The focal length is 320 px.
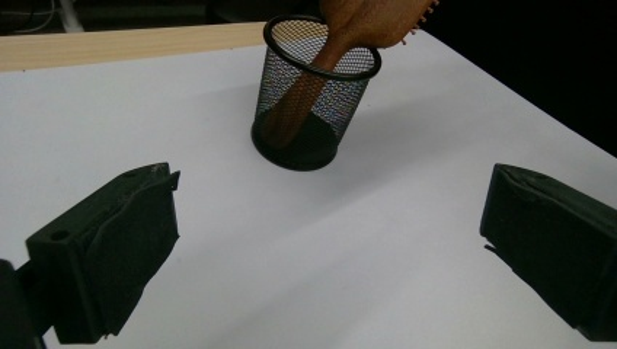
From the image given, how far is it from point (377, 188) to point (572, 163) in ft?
1.00

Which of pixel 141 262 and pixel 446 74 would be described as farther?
pixel 446 74

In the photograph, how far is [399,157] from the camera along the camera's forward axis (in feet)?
1.07

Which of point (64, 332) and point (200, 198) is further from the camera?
point (200, 198)

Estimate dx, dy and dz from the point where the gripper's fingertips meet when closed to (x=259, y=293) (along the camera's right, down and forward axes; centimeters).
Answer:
(-4.1, 7.3, 8.9)

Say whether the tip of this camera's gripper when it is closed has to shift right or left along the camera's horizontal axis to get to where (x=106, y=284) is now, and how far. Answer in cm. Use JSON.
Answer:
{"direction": "left", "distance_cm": 5.0}

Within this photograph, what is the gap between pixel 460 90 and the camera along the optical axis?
461 mm

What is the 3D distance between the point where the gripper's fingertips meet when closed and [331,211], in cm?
14.9

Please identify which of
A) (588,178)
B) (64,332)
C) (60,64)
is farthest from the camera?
(588,178)

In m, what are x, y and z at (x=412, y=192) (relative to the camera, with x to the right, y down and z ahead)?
(0.097, 0.017, 0.296)

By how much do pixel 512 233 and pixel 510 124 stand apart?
43.1 centimetres

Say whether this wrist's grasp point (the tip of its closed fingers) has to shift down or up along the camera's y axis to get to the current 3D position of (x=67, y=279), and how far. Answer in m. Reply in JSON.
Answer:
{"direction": "down", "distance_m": 0.017}

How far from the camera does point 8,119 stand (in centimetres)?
23.7

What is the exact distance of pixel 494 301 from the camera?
0.24 meters

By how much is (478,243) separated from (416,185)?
0.239ft

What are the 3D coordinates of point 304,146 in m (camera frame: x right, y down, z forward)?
(-0.003, -0.024, 0.261)

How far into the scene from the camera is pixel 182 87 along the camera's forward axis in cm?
31.2

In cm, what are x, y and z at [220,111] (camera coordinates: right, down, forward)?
(-8.5, -6.1, 30.4)

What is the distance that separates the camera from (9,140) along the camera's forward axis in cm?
22.7

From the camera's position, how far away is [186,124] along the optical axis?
0.28m

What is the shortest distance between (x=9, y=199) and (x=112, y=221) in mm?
205

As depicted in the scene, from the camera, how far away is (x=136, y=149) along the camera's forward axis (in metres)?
0.25

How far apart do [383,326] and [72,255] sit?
0.20 meters

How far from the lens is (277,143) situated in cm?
26.5

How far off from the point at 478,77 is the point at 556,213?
1.709ft

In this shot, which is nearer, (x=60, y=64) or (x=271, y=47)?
(x=271, y=47)

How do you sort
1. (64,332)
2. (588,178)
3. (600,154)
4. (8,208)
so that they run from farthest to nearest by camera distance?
(600,154), (588,178), (8,208), (64,332)
